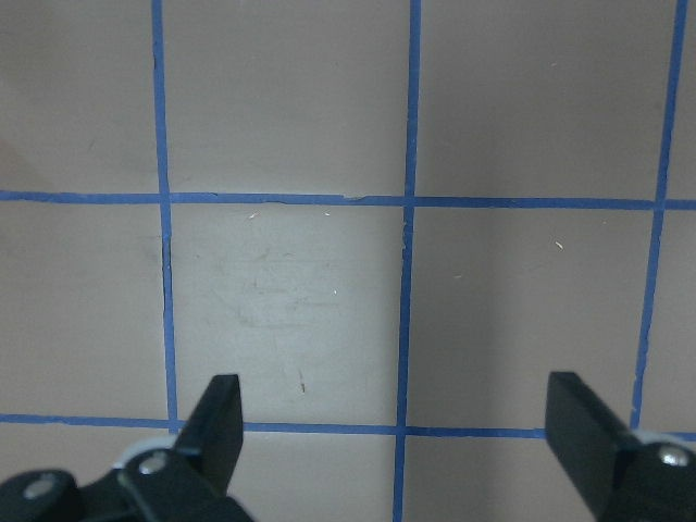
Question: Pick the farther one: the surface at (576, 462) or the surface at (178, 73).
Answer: The surface at (178, 73).

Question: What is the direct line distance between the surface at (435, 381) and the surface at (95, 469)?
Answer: 0.38 m.

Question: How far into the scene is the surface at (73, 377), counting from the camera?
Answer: 0.53 m.

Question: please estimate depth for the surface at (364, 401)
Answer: 0.53 m.

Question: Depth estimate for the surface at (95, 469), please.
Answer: 0.55 m.

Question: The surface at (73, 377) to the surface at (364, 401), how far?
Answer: 0.31 m.

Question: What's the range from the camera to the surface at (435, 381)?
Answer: 0.52 m.

